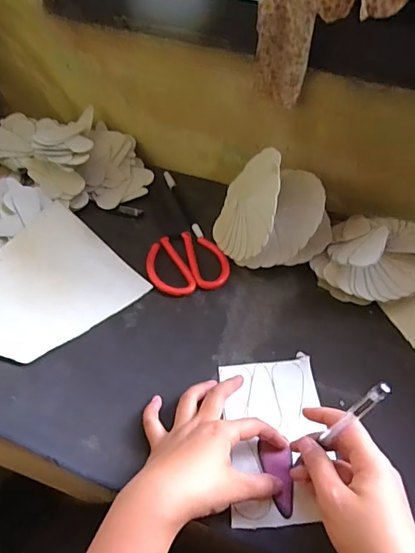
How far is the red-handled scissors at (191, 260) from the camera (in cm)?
59.1
